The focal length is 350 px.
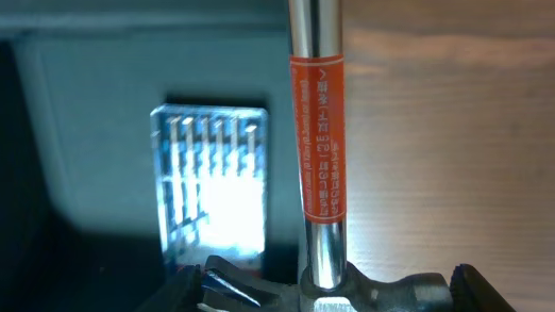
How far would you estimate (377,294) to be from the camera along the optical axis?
0.086 metres

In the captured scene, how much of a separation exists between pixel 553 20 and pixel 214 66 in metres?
0.196

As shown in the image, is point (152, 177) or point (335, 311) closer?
point (335, 311)

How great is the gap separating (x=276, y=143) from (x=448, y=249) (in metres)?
0.143

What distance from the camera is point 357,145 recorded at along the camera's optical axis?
224 millimetres

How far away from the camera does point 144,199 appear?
0.248m

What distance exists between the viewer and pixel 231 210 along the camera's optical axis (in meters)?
0.236

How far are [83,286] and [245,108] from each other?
18.0 cm

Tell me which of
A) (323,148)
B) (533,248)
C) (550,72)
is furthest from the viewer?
(533,248)

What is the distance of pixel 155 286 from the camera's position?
0.826ft

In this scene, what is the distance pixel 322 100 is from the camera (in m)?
0.068

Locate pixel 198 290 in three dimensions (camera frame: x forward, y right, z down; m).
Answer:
(0.088, -0.020, 0.034)

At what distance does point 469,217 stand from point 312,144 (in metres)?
0.206

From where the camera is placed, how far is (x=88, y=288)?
0.251m

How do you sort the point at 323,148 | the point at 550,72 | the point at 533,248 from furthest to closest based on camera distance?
the point at 533,248 > the point at 550,72 > the point at 323,148

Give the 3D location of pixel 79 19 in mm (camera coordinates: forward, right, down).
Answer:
(143, -81, -56)

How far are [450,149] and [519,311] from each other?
14.3 cm

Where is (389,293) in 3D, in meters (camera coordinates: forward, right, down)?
(0.085, 0.028, 0.035)

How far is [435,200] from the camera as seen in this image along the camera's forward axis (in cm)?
22.9

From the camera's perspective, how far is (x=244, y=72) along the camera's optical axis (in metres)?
0.215

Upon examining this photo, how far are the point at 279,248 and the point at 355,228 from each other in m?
0.057

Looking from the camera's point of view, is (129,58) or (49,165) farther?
(49,165)

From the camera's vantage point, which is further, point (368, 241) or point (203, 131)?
point (368, 241)
